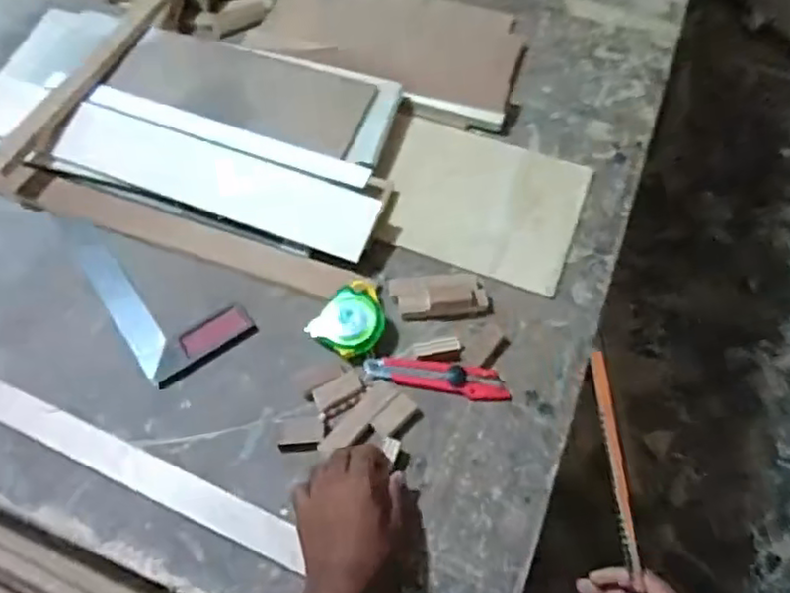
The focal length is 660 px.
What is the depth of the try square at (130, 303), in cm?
77.5
